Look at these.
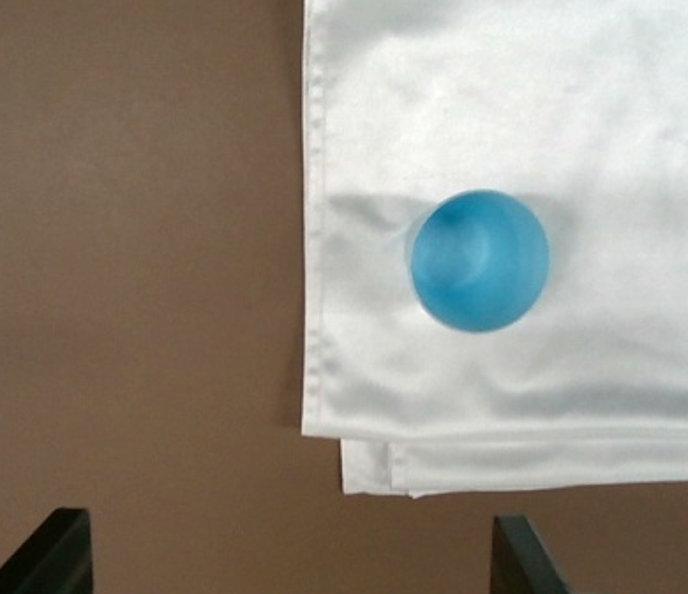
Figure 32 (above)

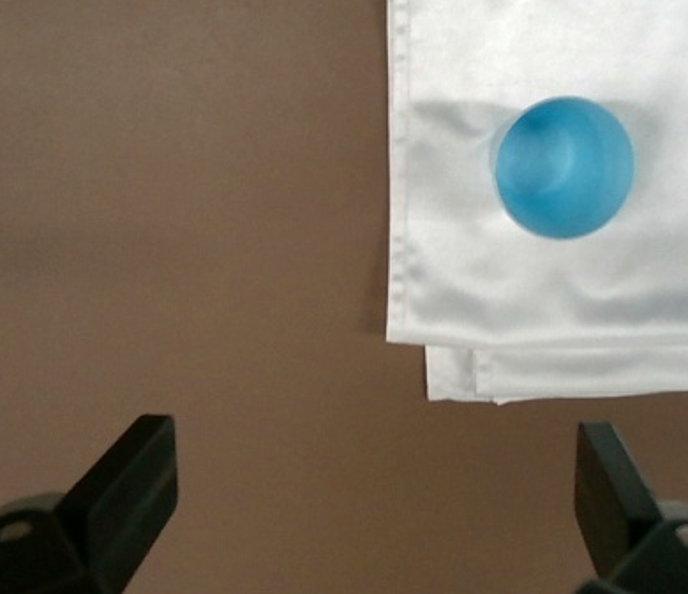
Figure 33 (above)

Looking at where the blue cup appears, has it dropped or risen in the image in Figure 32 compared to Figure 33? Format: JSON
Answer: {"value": "dropped"}
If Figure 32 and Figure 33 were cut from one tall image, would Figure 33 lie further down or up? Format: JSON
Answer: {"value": "down"}
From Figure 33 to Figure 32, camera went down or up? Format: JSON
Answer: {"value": "up"}
